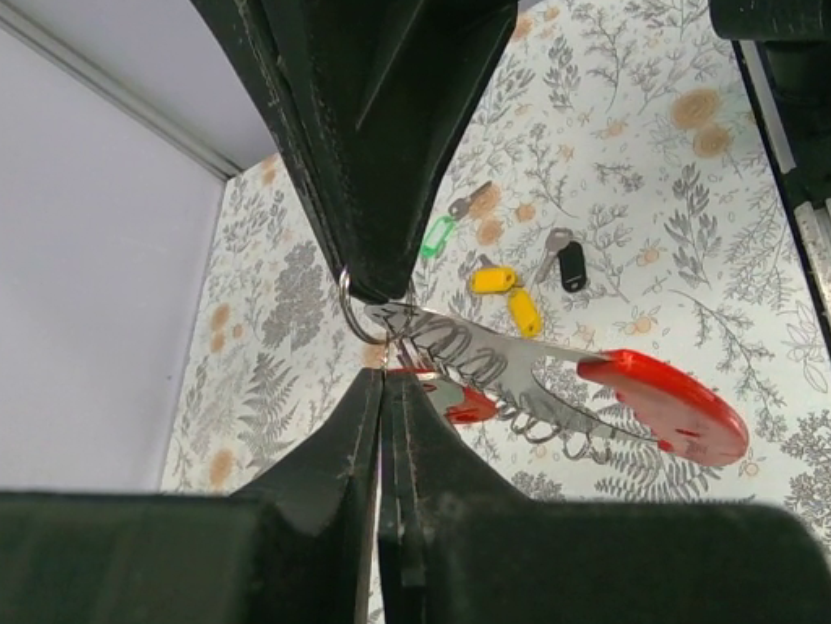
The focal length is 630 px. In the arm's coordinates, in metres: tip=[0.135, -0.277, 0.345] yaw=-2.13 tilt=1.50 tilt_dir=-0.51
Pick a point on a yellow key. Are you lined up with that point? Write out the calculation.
Yellow key: pixel (490, 280)
Going straight down, the gripper lands at: (731, 591)
Error right in the image ≈ -0.122 m
Error up in the image ≈ 0.273 m
Image right, in the arm's axes = (cos(yaw), sin(yaw)) = (cos(-2.13), sin(-2.13)) = (-0.531, -0.848)
Image up, in the arm's axes = (-sin(yaw), cos(yaw)) = (0.848, -0.531)
Move = error right × image right + error up × image up = -0.122 × (-0.531, -0.848) + 0.273 × (0.848, -0.531) = (0.296, -0.042) m
Goal = tip + move = (0.135, -0.277) + (0.296, -0.042) = (0.431, -0.319) m
Length of the move = √(0.296² + (-0.042)²) = 0.299 m
Lined up (within 0.02 m)? 0.299 ≥ 0.02, so no
